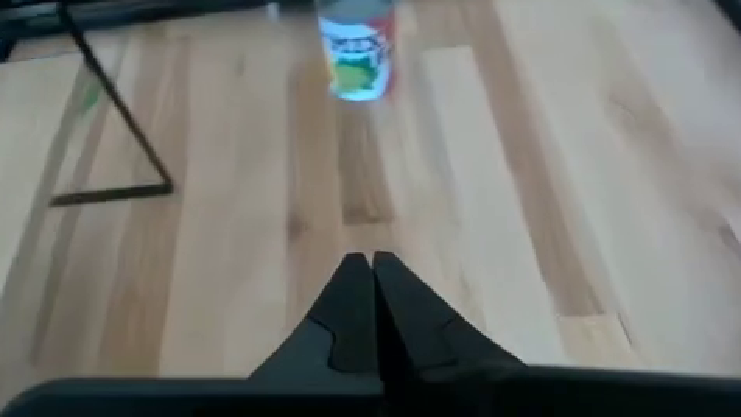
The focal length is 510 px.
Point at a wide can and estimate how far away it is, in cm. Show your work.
Pixel: (355, 0)
Endpoints: (321, 38), (393, 38)
Size in pixels = 393 - 321 = 72 px
Physical size ≈ 5.9 cm
Distance = focal length * physical size / size in pixels = 510 * 5.9 / 72 = 41.8 cm
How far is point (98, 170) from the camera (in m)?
0.463
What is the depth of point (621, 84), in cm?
42.7
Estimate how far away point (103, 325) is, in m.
0.372
